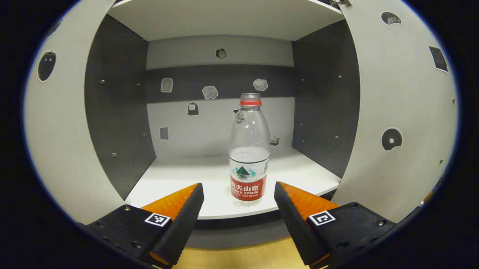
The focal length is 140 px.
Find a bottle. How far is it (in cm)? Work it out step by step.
Location: (249, 144)
Edges: (229, 149), (269, 149)
Span in pixels = 269 − 229 = 40 px
Real span ≈ 5.8 cm
Distance from the camera = focal length × real span ÷ span in pixels = 140 × 5.8 ÷ 40 = 20.3 cm
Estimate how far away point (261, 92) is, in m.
0.474
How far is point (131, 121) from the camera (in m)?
0.302
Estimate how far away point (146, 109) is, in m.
0.395
